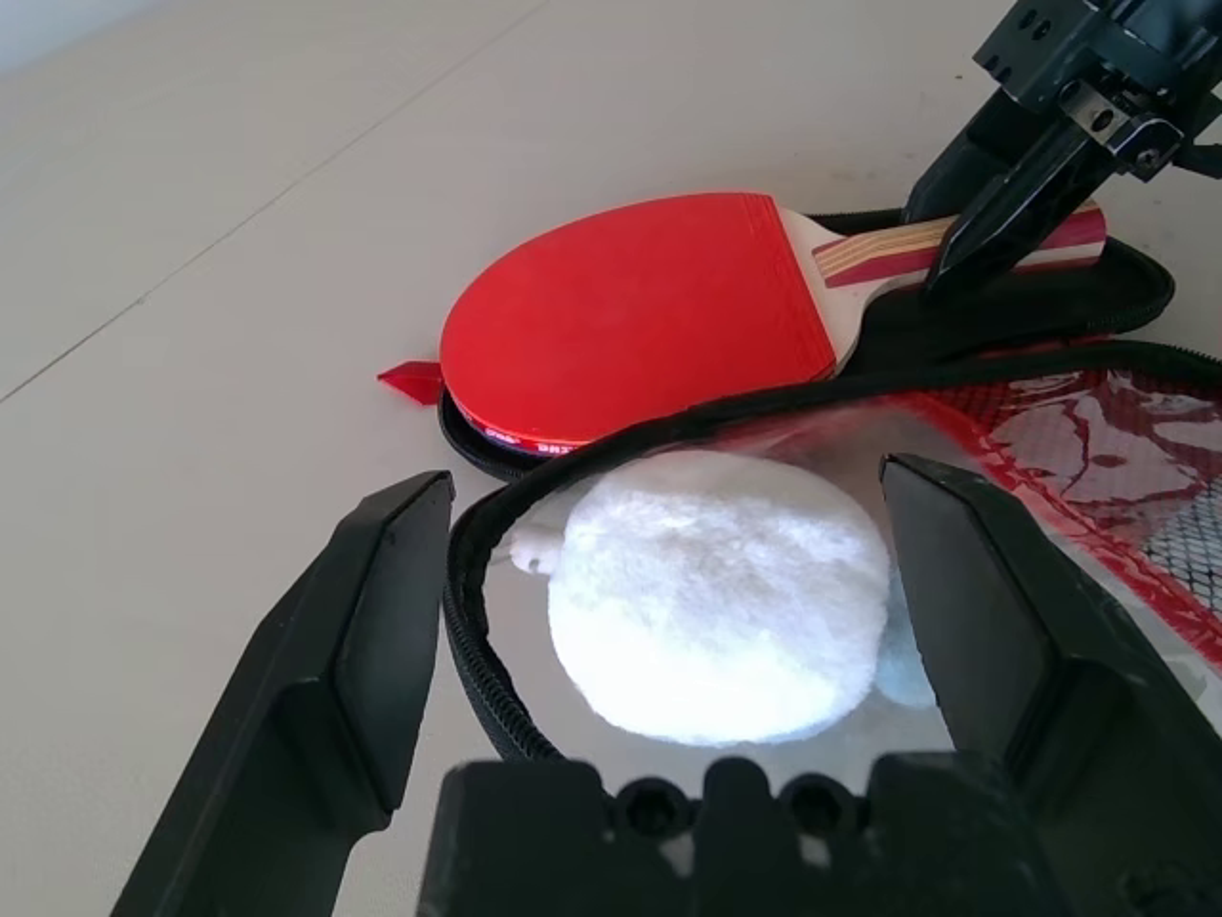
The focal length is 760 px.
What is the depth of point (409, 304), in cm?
36.6
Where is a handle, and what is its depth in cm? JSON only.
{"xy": [905, 249], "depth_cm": 30.1}
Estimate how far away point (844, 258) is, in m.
0.305
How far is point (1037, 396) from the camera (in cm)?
24.9
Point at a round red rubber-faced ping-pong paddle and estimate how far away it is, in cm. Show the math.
Position in the image: (646, 310)
Opposite edges: (441, 372), (948, 228)
Apparent span = √((948 - 441)² + (372 - 228)²) = 527 px
Actual span ≈ 20.8 cm
Depth = focal length · actual span / apparent span = 760 · 20.8 / 527 = 30.0 cm
